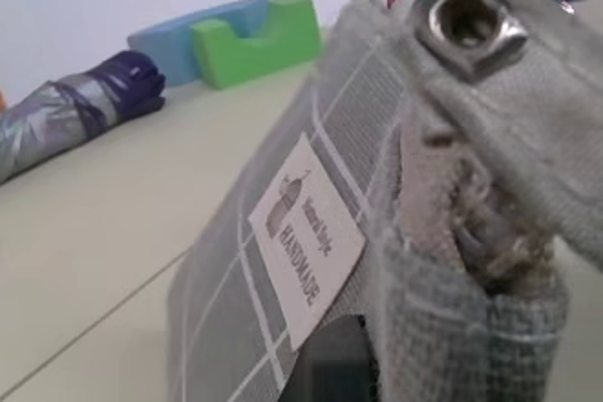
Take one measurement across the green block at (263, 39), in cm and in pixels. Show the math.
Real size ~ 11.0 cm
Edge pixels: (197, 60), (316, 23)
Size in the image = sqrt((316 - 197)**2 + (60 - 23)**2) = 125 px
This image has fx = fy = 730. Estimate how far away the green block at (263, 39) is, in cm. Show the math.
Distance = focal length * real size / size in the image = 730 * 11.0 / 125 = 64.2 cm
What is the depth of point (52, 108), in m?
0.533
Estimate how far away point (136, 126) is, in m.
0.571
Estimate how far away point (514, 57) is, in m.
0.062
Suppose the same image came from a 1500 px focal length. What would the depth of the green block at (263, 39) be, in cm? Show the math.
Distance = focal length * real size / size in the image = 1500 * 11.0 / 125 = 132.0 cm
